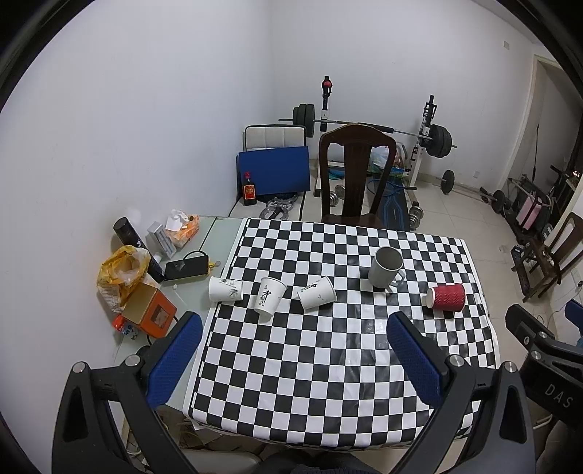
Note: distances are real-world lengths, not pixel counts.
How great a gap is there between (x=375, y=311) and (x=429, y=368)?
1.725 feet

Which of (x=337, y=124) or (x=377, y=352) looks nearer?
(x=377, y=352)

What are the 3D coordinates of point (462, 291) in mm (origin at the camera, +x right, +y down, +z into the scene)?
(470, 123, 483)

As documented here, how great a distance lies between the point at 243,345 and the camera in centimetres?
50.7

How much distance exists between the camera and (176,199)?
75.8 cm

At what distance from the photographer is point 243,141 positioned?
1293mm

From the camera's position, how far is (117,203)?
1.539 feet

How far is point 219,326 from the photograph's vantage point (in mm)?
540

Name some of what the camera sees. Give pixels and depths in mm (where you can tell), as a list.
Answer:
- checkered table (327, 346): 501 mm
- dark wooden chair (355, 175): 1110 mm
- side table (204, 247): 725 mm
- orange box (147, 308): 446 mm
- grey mug (384, 267)
- red ribbed paper cup (445, 296): 497 mm

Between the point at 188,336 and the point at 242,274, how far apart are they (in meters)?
0.557

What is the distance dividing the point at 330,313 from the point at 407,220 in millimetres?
1434

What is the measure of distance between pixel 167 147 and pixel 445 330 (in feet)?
3.463

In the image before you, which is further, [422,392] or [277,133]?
[277,133]

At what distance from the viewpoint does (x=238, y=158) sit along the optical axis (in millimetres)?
1257

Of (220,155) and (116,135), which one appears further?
(220,155)

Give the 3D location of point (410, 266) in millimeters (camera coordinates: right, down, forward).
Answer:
(374, 63, 643)

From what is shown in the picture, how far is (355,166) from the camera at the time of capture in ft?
3.551

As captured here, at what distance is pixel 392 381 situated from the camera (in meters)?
0.427
